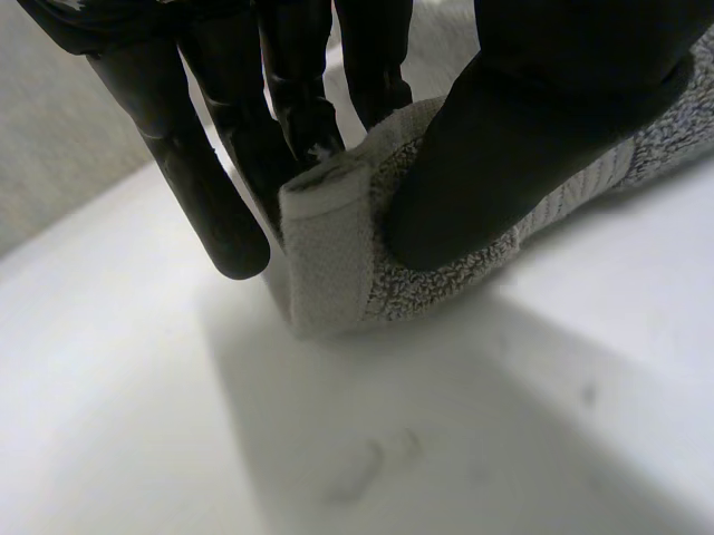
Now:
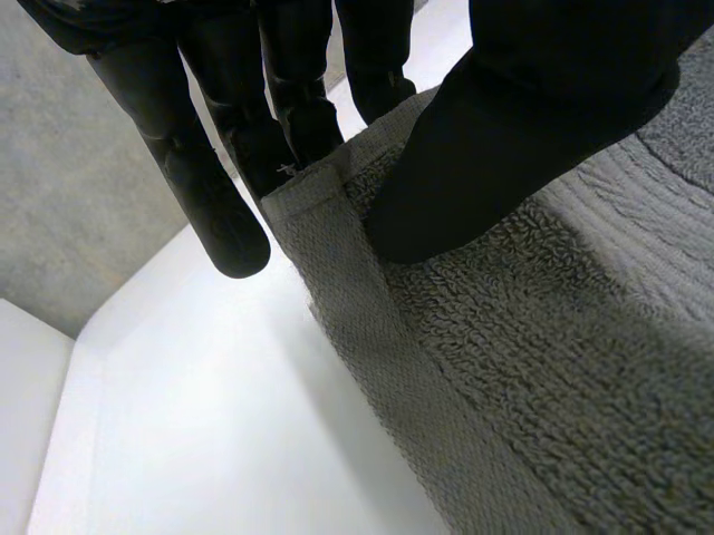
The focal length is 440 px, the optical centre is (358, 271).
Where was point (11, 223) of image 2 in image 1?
out of view
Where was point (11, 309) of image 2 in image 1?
out of view
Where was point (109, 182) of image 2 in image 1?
[37, 131]
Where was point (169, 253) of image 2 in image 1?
[88, 209]
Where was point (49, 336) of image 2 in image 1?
out of view
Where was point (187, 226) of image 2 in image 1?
[113, 188]
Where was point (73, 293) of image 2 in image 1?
out of view
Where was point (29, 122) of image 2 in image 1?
out of view
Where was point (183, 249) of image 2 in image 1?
[102, 205]
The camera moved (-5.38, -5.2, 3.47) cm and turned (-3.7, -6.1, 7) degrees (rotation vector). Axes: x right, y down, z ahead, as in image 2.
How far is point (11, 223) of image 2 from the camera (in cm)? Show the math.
Match in image 1: out of view, so can't triangulate
Estimated depth ≈ 47.9 cm
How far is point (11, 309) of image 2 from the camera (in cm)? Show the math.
Match in image 1: out of view, so can't triangulate
Estimated depth ≈ 48.7 cm
